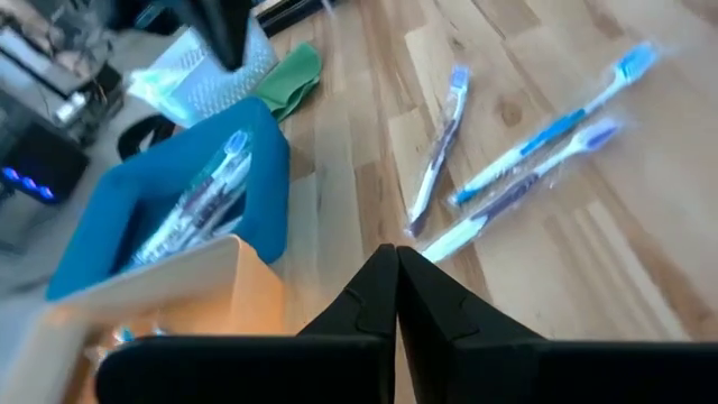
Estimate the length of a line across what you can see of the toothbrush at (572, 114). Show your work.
Real span ~ 19.5 cm
Edge pixels: (464, 203), (654, 48)
Span in the image = sqrt((654 - 464)**2 + (203 - 48)**2) = 245 px
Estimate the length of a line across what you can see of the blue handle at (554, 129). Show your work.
Real span ~ 5.7 cm
Edge pixels: (521, 150), (584, 112)
Span in the image = sqrt((584 - 521)**2 + (150 - 112)**2) = 74 px
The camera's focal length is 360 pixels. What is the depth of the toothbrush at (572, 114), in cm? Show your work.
Distance from the camera = focal length * real span / span in the image = 360 * 19.5 / 245 = 28.7 cm
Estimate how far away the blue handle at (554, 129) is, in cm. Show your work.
Distance from the camera = focal length * real span / span in the image = 360 * 5.7 / 74 = 27.7 cm
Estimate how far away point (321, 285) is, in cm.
30.5
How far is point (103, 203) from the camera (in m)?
0.450
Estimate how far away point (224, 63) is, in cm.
25.1
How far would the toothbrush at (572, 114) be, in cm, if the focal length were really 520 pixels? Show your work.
Distance from the camera = focal length * real span / span in the image = 520 * 19.5 / 245 = 41.4 cm
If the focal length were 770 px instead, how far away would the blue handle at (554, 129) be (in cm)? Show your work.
Distance from the camera = focal length * real span / span in the image = 770 * 5.7 / 74 = 59.3 cm
